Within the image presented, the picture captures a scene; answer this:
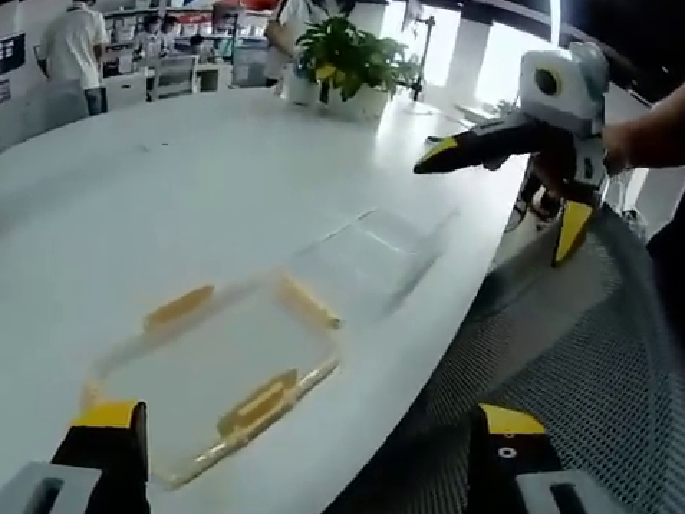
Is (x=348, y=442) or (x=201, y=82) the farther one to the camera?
(x=201, y=82)

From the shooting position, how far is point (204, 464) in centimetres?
13.7

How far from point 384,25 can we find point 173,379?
263.03 inches

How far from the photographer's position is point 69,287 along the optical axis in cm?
20.5

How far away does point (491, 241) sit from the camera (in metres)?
0.429

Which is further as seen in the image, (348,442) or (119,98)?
(119,98)

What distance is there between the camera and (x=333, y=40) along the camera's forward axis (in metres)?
0.729

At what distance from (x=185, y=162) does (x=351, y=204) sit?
28.8cm

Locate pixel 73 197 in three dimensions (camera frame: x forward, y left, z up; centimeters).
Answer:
(32.0, 40.2, 9.7)

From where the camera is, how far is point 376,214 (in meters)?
0.411

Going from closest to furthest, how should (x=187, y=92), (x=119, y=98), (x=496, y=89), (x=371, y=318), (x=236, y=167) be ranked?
(x=371, y=318)
(x=236, y=167)
(x=119, y=98)
(x=187, y=92)
(x=496, y=89)

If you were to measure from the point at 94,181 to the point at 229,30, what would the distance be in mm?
4699

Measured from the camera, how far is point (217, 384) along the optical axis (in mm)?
183

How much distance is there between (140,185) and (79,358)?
297 mm

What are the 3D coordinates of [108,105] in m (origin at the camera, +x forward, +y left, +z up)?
(2.004, 2.193, 1.505)

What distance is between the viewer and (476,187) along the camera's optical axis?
61.3 cm

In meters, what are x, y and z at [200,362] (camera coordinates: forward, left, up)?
(0.193, 0.101, -0.076)

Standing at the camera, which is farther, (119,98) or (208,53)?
(208,53)

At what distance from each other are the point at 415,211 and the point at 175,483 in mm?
433

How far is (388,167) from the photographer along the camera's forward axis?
580 mm

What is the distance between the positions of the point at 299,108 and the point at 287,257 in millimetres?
780

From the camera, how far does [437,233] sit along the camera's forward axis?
1.339ft

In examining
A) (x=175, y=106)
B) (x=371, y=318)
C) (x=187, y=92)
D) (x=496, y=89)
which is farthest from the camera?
(x=496, y=89)
